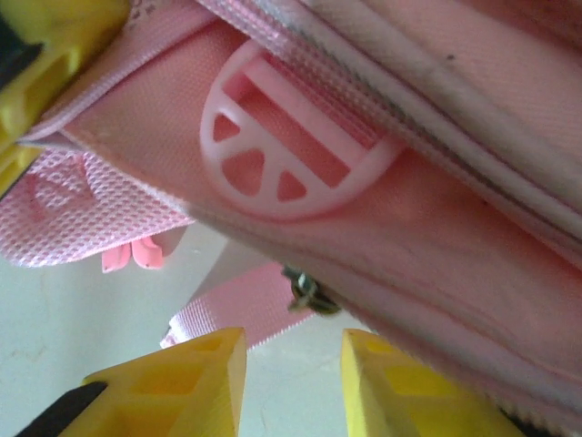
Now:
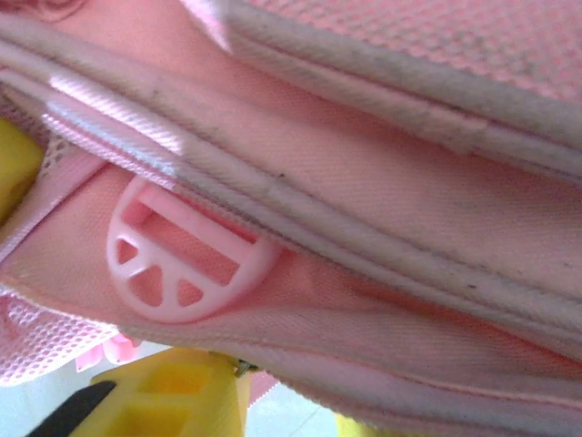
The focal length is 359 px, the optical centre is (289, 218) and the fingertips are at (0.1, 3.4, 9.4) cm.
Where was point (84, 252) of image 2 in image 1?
[173, 121]
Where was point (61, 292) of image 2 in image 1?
[142, 161]
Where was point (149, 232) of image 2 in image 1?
[253, 112]
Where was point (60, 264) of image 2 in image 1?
[145, 129]
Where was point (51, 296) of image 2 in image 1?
[131, 163]
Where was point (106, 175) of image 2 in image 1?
[205, 39]
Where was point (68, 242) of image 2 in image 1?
[156, 106]
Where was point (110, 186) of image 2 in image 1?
[208, 53]
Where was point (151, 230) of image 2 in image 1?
[254, 110]
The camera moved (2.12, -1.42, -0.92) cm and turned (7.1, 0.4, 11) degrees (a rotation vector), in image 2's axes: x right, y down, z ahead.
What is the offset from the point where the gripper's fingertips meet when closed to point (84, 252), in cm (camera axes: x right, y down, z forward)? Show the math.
Same point in image 1: (173, 121)
Lens distortion: small
Without the rotation = (173, 121) rotated by (-7.1, -0.4, -11) degrees = (161, 190)
Shift in x = 161 - 84 = 77 px
Pixels from centre = 161 - 289 = -128 px
Depth = (focal length * move right - pixels from centre * move ahead) / shift = (359 * 2.12 - (-128) * (-0.92)) / 77 = (761.08 - 117.76) / 77 = 643.32 / 77 = 8.4 cm
Right of the camera = (x - centre x) * depth / focal length = (84 - 289) * 8.4 / 359 = -4.8 cm
Down from the camera = (y - centre y) * depth / focal length = (252 - 218) * 8.4 / 359 = 0.8 cm
From the fingertips = (right, down, depth) - fingertips = (-4.8, 0.8, 8.4) - (0.1, 3.4, 9.4) = (-4.9, -2.6, -1.0) cm
Between the fingers? no
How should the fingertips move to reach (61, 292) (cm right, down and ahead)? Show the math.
Same point in image 1: (142, 161)
Lens distortion: small
Without the rotation = (142, 161) rotated by (-7.1, -0.4, -11) degrees = (136, 235)
Shift in x = 136 - 61 = 75 px
Pixels from centre = 136 - 289 = -153 px
Depth = (focal length * move right - pixels from centre * move ahead) / shift = (359 * 2.12 - (-153) * (-0.92)) / 75 = (761.08 - 140.76) / 75 = 620.32 / 75 = 8.3 cm
Right of the camera = (x - centre x) * depth / focal length = (61 - 289) * 8.3 / 359 = -5.3 cm
Down from the camera = (y - centre y) * depth / focal length = (292 - 218) * 8.3 / 359 = 1.7 cm
From the fingertips = (right, down, depth) - fingertips = (-5.3, 1.7, 8.3) - (0.1, 3.4, 9.4) = (-5.4, -1.7, -1.1) cm
Between the fingers? no
